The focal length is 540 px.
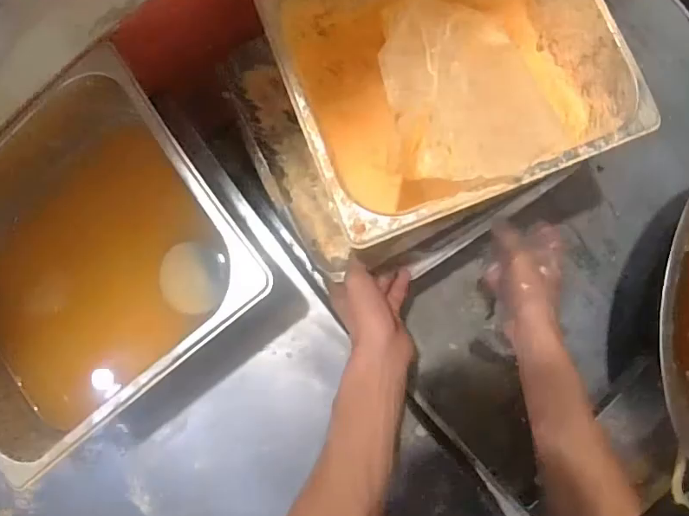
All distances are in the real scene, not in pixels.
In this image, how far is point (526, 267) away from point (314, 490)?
28.8 cm

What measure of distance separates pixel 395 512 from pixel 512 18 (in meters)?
0.595

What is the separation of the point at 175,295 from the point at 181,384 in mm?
106

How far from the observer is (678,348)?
1.738ft

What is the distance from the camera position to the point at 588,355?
0.738 meters

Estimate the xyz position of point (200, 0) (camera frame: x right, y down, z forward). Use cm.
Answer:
(-14.1, -24.1, 45.2)

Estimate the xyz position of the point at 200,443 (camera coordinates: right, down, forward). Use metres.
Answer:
(-0.154, 0.197, 0.530)

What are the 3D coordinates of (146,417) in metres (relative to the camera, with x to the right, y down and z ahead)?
(-0.214, 0.171, 0.529)

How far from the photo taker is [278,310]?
1.728ft

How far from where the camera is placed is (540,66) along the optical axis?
1.907 ft

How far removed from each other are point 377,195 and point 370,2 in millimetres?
210

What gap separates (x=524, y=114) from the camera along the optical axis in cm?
46.6

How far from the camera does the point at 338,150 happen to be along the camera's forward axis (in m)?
0.567

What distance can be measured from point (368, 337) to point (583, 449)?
8.33 inches

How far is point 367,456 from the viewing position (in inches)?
15.78

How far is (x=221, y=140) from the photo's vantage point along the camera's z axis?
549 mm

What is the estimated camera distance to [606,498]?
374 millimetres

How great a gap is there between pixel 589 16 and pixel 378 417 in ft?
1.430
